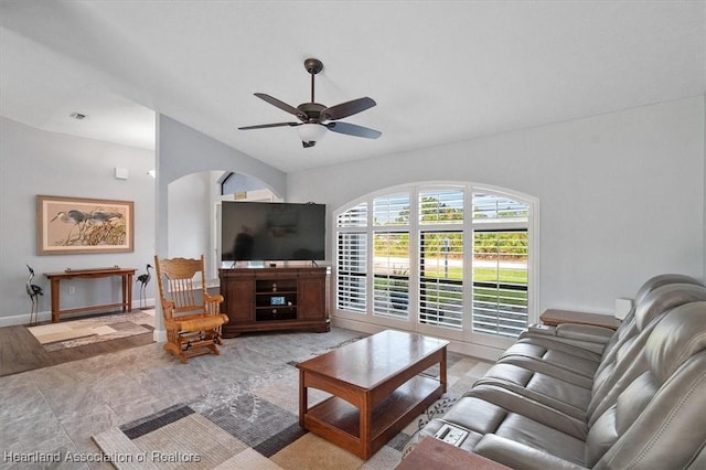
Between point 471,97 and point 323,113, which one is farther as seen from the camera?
point 471,97

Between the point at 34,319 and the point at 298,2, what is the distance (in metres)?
6.12

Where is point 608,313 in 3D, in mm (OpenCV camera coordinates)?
(2338, 722, 3203)

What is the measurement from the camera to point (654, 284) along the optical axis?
7.36ft

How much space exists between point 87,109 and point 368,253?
4271mm

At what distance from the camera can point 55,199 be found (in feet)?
18.1

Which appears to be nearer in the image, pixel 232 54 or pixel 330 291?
pixel 232 54

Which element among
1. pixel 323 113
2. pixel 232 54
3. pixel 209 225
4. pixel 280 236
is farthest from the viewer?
pixel 209 225

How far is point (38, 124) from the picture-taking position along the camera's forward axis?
5.21m

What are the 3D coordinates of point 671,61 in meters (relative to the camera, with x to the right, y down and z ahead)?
(2.24, -1.22, 2.46)

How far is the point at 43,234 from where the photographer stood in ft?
17.8

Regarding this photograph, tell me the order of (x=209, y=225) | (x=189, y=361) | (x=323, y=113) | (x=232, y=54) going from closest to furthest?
1. (x=323, y=113)
2. (x=232, y=54)
3. (x=189, y=361)
4. (x=209, y=225)

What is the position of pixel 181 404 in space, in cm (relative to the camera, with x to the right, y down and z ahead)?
(-138, 136, 281)

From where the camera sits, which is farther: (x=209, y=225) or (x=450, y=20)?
(x=209, y=225)

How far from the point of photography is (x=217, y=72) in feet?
11.1

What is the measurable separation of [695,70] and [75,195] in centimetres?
776

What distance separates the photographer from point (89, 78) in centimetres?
391

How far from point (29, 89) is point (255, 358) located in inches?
166

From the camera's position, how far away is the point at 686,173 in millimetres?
2896

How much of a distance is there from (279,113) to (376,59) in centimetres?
157

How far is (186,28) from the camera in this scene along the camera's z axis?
2850 mm

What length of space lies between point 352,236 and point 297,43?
9.36 ft

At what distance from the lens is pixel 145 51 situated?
327cm
